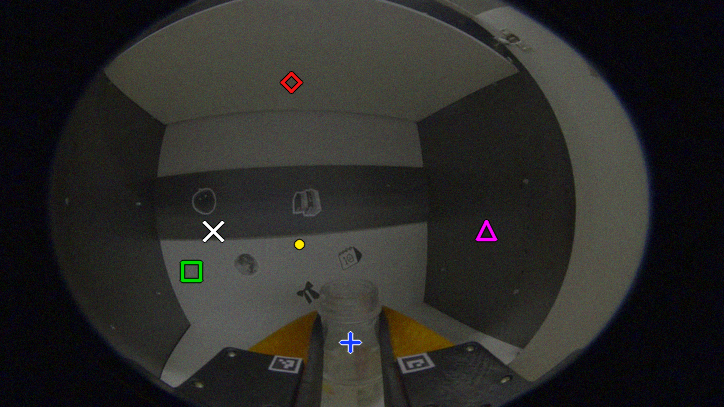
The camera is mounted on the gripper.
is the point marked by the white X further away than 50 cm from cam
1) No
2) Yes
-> 1
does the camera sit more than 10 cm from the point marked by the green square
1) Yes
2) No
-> 1
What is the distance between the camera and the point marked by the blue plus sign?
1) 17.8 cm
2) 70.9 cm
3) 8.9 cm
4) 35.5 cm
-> 3
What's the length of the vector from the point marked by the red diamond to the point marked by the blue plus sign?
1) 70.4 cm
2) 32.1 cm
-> 2
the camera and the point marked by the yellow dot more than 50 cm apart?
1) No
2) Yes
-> 1
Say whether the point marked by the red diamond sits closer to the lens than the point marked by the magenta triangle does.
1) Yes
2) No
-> 1
